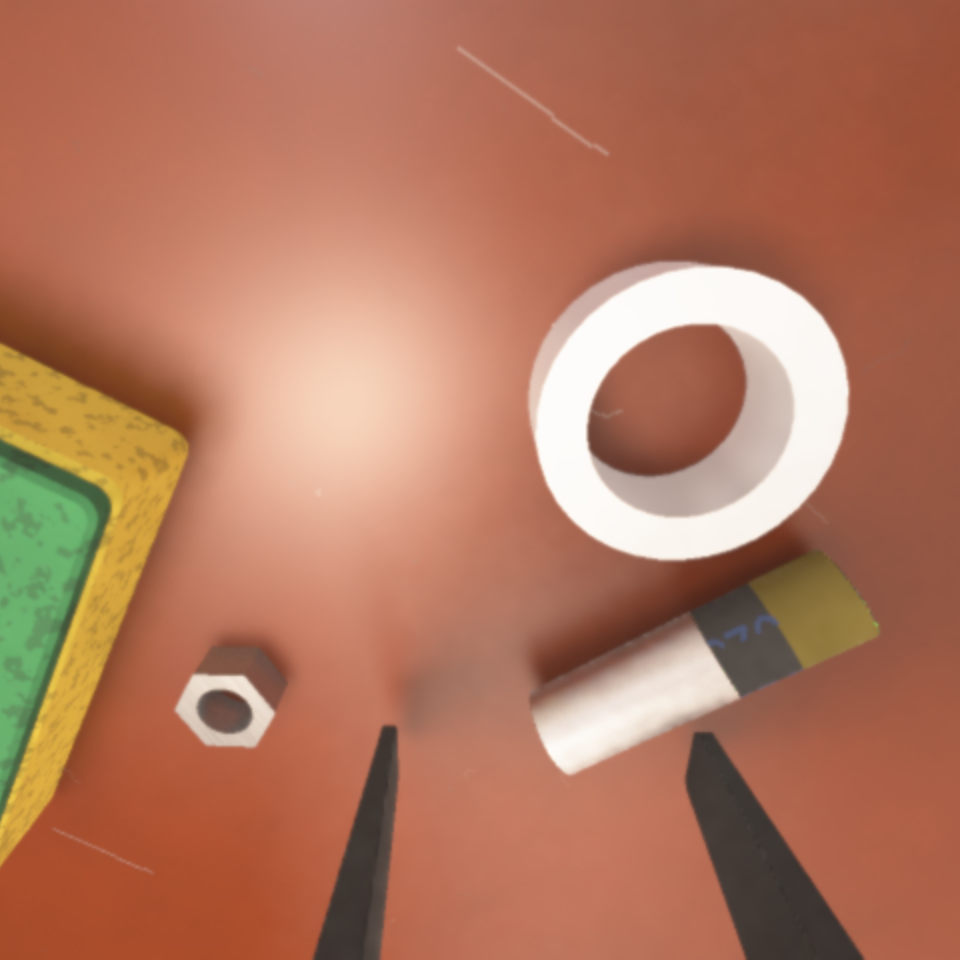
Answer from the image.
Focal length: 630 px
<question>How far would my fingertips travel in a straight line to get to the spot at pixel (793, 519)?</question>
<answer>Approx. 7.2 centimetres.</answer>
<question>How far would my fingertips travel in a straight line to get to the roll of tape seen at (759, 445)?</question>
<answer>Approx. 7.9 centimetres.</answer>
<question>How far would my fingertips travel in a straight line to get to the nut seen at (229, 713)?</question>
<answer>Approx. 7.2 centimetres.</answer>
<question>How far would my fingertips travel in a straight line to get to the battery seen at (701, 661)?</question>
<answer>Approx. 4.2 centimetres.</answer>
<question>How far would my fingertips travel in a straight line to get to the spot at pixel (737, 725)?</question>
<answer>Approx. 4.6 centimetres.</answer>
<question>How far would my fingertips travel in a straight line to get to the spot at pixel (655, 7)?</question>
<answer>Approx. 13.8 centimetres.</answer>
